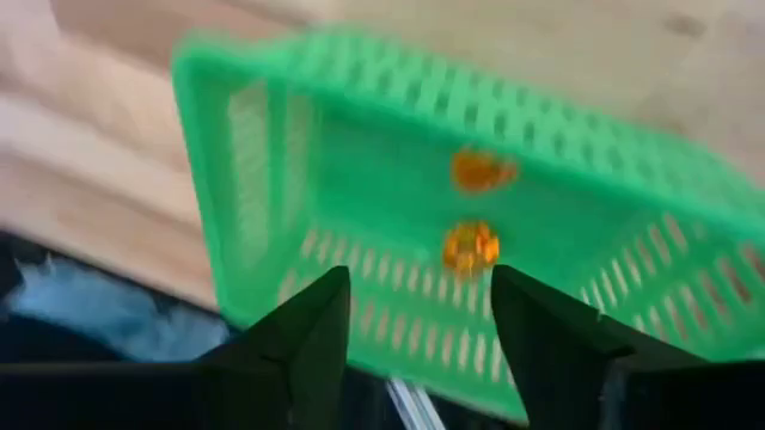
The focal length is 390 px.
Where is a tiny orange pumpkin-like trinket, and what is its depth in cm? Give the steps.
Position in the image: (471, 246)
Edge pixels: (444, 249), (499, 249)
Size in the image = 499 - 444 = 55 px
Actual size ≈ 2.3 cm
Depth = focal length * actual size / size in the image = 390 * 2.3 / 55 = 16.3 cm
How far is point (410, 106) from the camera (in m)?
0.07
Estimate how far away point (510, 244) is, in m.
0.16
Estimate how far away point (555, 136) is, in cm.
8.5
